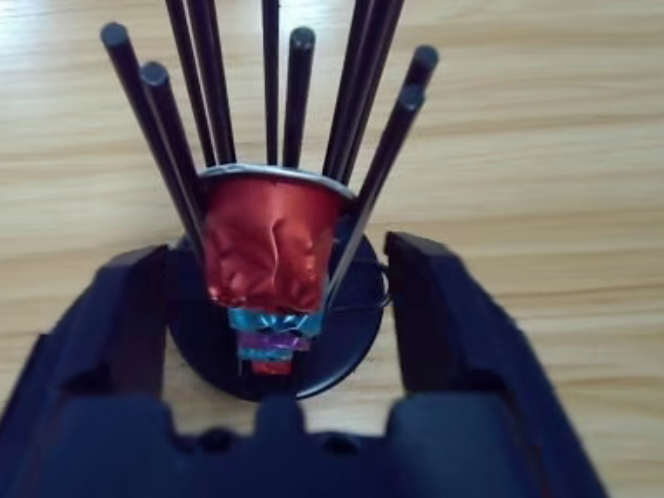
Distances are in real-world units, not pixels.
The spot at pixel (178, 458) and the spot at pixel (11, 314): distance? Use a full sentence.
Going straight from the spot at pixel (178, 458) to the spot at pixel (11, 314) covers 9.3 inches.

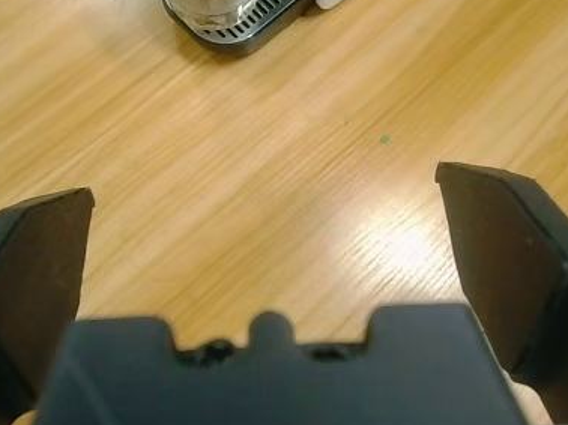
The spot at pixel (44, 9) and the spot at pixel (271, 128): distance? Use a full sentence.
Going straight from the spot at pixel (44, 9) to the spot at pixel (271, 128) covers 7.7 inches.

